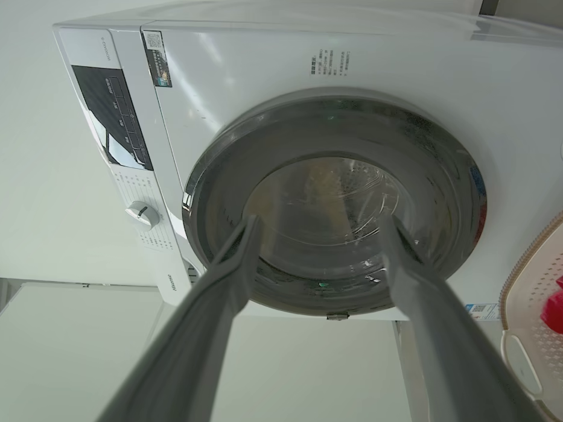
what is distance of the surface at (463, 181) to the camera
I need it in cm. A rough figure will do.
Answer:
39 cm.
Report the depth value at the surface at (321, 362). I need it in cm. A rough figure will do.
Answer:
131 cm.
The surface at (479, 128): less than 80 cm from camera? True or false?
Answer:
True.
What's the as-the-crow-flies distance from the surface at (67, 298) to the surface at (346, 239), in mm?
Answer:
1660 mm.
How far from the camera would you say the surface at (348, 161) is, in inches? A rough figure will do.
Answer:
18 in.
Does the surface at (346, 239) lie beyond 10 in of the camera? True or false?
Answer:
True.
